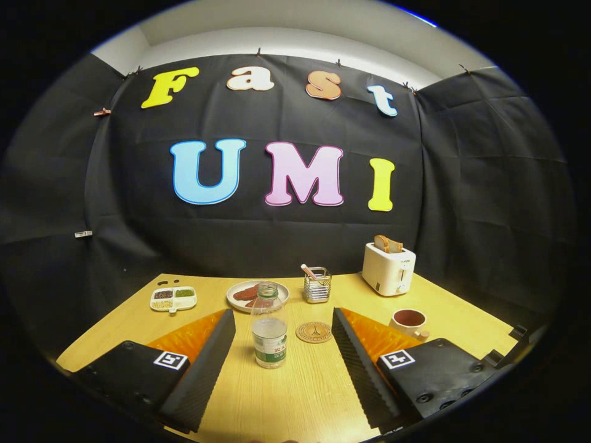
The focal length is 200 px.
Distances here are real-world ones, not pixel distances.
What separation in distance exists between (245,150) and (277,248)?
1.587 feet

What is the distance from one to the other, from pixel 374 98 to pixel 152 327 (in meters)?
1.533

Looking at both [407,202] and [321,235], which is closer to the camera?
[321,235]

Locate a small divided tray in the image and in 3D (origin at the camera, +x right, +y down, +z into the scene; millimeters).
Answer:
(173, 299), at (-372, 270, 489)

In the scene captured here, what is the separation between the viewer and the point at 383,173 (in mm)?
945

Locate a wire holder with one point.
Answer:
(317, 285)

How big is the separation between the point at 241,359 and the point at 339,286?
48.9cm

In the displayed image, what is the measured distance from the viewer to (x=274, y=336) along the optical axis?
0.262m

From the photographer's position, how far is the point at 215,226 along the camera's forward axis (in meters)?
0.753

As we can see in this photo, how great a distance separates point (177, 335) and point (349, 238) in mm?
869

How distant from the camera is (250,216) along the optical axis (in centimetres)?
78.1

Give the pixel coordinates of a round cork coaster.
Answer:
[313,331]

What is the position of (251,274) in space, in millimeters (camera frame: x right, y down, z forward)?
(-185, 254, 810)

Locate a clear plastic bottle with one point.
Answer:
(269, 334)

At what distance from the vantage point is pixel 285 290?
2.072ft

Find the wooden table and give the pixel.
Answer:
(294,393)

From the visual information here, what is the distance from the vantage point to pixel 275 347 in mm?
265

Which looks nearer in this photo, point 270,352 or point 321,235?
point 270,352

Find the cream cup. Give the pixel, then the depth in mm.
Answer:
[409, 322], 329 mm

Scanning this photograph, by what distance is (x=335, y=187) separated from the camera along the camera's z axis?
860mm

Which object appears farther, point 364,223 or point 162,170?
point 364,223

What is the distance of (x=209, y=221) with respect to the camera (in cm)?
74.5

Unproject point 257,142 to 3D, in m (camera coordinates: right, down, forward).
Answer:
(-0.153, -0.378, 0.766)
